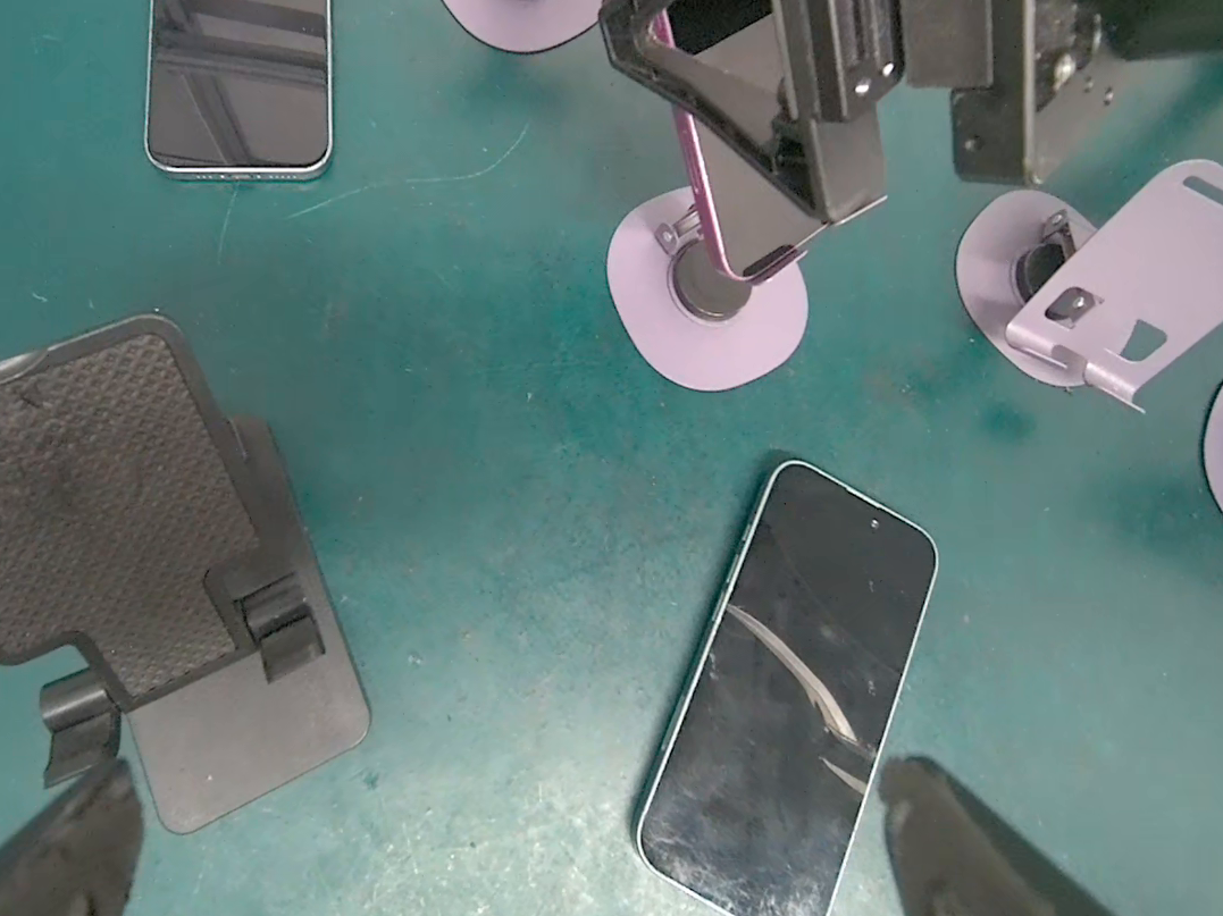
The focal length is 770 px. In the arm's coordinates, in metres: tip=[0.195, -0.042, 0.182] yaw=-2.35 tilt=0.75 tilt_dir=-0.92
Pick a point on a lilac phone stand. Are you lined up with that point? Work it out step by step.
Lilac phone stand: pixel (714, 333)
Spot straight below the gripper: (430, 680)
Offset right in the picture: about 0.112 m
Offset up in the picture: about 0.124 m
Picture right, in the arm's axes = (cos(yaw), sin(yaw)) = (cos(-2.35), sin(-2.35)) = (-0.703, -0.711)
Picture up, in the arm's axes = (-sin(yaw), cos(yaw)) = (0.711, -0.703)
Move = offset right * picture right + offset up * picture up = 0.112 * (-0.703, -0.711) + 0.124 * (0.711, -0.703) = (0.009, -0.167) m
Target = tip + move = (0.195, -0.042) + (0.009, -0.167) = (0.204, -0.209) m
Distance to move = sqrt(0.009^2 + (-0.167)^2) = 0.167 m
Lined up (within 0.02 m)? 0.167 >= 0.02, so no
